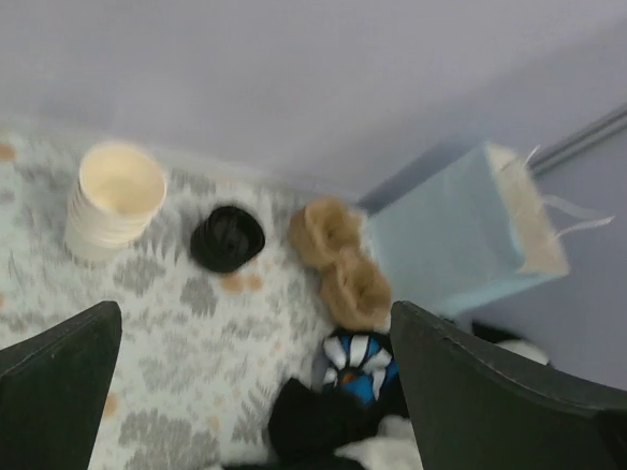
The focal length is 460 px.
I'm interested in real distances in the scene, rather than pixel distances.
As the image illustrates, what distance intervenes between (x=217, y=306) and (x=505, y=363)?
593mm

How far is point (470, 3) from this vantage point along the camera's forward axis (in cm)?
57.7

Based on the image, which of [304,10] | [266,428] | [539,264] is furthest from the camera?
[539,264]

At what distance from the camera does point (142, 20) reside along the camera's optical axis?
1.635ft

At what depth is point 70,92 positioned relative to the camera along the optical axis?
569 millimetres

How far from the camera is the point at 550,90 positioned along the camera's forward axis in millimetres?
762

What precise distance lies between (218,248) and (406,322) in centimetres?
51.3

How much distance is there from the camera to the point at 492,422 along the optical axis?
8.7 cm

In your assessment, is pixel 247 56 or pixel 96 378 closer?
pixel 96 378

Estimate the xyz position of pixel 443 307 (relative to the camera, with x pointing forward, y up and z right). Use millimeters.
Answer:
(807, -123, 218)

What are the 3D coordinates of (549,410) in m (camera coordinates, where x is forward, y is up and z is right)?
(0.071, -0.026, 0.035)

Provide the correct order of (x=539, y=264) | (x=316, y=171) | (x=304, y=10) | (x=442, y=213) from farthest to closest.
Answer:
(x=316, y=171) > (x=442, y=213) > (x=539, y=264) > (x=304, y=10)

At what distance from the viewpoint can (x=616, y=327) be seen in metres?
0.819

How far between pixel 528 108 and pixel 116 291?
2.295 feet

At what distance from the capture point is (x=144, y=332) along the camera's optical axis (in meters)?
0.575

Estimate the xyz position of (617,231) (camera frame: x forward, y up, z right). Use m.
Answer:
(0.837, 0.006, 0.513)

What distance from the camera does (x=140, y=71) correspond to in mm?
562

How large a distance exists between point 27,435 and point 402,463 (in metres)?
0.550

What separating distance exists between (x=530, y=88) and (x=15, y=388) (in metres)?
0.813

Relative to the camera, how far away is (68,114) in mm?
602

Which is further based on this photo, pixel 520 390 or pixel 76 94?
pixel 76 94

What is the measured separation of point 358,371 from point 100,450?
0.365 meters

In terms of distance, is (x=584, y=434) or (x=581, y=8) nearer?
(x=584, y=434)
